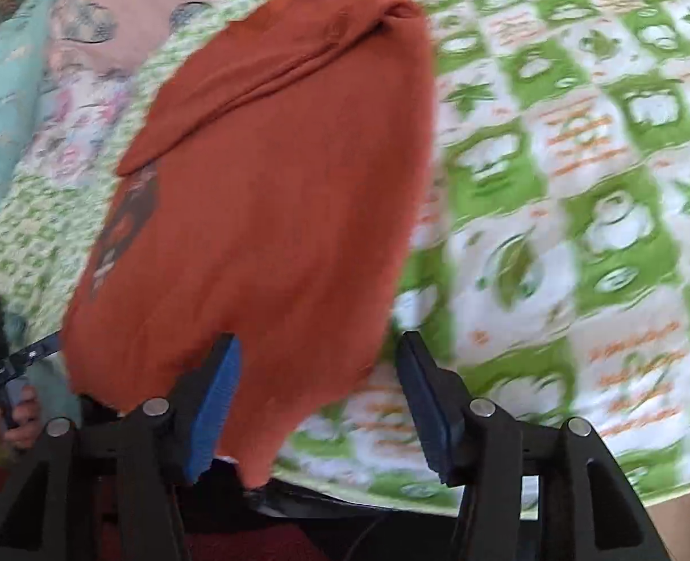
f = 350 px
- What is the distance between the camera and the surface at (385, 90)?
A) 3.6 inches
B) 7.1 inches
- B)
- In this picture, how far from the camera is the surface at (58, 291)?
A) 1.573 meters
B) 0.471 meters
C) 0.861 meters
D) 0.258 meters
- B)
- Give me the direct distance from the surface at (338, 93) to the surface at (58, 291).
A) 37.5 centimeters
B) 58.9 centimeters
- B)
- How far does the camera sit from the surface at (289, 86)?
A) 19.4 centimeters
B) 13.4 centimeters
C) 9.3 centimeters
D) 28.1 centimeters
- D)
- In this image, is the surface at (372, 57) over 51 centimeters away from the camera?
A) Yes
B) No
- B)
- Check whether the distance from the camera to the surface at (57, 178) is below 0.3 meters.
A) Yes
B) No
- B)
